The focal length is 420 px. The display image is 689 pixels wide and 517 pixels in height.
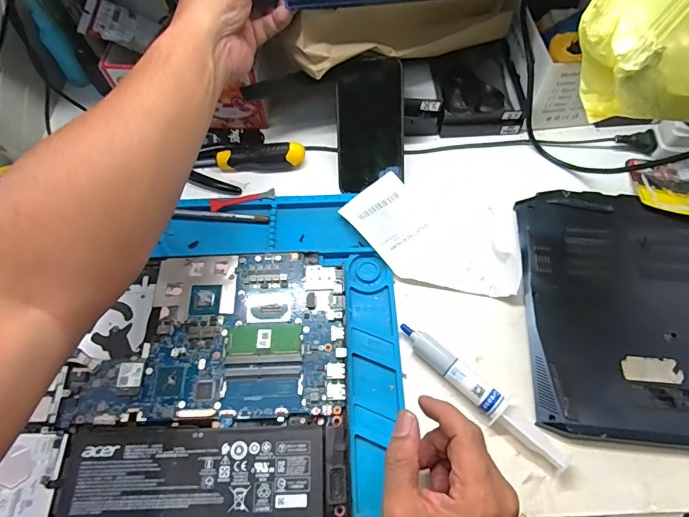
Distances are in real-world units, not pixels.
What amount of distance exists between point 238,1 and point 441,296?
13.00 inches

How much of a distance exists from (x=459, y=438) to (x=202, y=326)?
247 millimetres

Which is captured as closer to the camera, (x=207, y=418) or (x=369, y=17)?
(x=207, y=418)

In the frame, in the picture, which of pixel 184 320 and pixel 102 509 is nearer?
pixel 102 509

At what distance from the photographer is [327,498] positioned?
12.93 inches

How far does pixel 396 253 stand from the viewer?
0.44m

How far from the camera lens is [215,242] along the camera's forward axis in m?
0.47

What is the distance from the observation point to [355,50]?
0.44 meters

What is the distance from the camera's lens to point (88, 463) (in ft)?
1.14

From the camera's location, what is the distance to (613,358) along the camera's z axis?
38.0 cm

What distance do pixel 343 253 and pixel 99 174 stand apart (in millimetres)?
240

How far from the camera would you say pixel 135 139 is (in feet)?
0.99

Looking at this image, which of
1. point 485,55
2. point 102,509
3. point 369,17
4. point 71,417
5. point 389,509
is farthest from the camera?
point 485,55

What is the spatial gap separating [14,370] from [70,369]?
6.88 inches

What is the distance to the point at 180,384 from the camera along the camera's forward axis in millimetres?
377

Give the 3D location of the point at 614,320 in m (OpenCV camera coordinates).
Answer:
(0.255, 0.059, 0.399)

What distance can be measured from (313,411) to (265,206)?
231 mm

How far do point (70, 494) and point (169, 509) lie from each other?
0.274ft

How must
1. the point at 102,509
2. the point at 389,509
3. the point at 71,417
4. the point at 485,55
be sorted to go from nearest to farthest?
the point at 389,509, the point at 102,509, the point at 71,417, the point at 485,55

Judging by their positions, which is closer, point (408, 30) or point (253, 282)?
point (253, 282)

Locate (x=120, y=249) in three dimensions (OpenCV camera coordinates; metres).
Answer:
(-0.158, -0.006, 0.297)

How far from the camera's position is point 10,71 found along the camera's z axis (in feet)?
1.59

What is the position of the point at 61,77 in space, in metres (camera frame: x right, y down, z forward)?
(-0.394, -0.252, 0.590)
